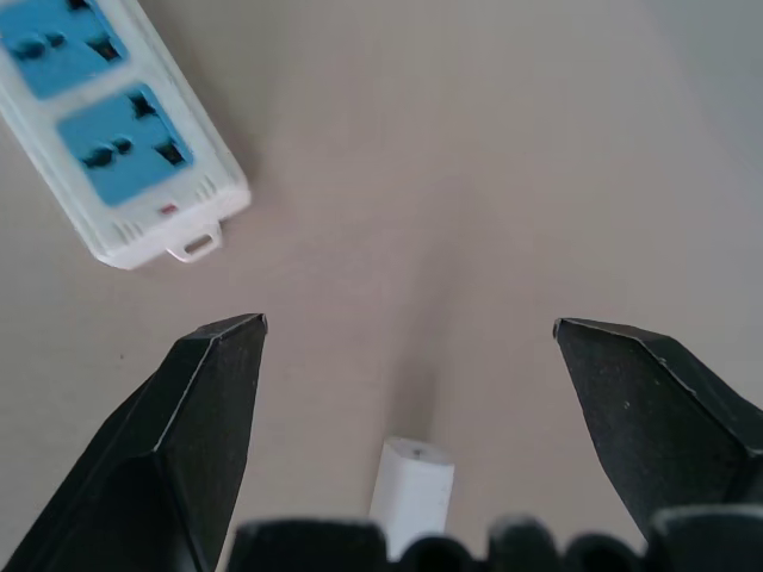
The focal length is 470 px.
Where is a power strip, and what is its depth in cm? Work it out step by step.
Position in the image: (99, 104)
Endpoints: (37, 168), (184, 77)
Apparent size = sqrt((184 - 37)**2 + (168 - 77)**2) = 173 px
Physical size ~ 5.9 cm
Distance from the camera = focal length * physical size / apparent size = 470 * 5.9 / 173 = 16.0 cm
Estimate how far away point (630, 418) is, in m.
0.08
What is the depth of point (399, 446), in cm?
19.5
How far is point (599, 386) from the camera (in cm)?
8.8
